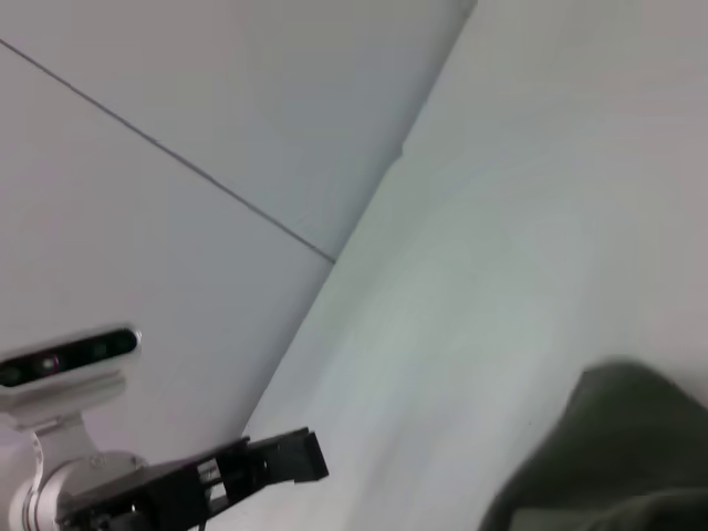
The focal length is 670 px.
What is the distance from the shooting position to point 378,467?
53.5cm

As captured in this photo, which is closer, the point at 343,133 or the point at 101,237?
the point at 101,237

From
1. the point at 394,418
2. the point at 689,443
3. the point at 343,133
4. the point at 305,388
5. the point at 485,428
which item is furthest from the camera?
the point at 343,133

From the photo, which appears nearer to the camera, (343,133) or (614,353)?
(614,353)

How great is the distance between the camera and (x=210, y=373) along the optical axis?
2.658 ft

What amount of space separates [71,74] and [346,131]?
325 mm

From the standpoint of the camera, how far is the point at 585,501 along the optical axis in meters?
0.359

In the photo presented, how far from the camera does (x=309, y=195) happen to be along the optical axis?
0.848m

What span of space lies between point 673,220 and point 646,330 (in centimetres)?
7.5

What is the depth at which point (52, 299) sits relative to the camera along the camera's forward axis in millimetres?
738

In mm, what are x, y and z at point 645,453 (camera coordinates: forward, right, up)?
(347, 146, -95)

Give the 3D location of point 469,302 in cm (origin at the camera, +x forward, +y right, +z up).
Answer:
(54.9, 8.9, -2.9)

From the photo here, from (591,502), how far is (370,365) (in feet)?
0.981

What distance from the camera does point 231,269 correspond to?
32.05 inches

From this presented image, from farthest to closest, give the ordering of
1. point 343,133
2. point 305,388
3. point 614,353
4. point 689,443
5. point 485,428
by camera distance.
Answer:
point 343,133 → point 305,388 → point 485,428 → point 614,353 → point 689,443

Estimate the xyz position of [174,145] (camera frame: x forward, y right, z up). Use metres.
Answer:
(0.778, -0.215, 0.141)

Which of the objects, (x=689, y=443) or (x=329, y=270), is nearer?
(x=689, y=443)

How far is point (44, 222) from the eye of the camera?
28.75 inches

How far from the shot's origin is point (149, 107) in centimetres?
76.5

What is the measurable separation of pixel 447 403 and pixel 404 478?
0.064 m

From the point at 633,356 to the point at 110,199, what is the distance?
0.586m

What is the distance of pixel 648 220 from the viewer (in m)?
0.431

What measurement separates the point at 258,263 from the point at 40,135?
0.275 metres
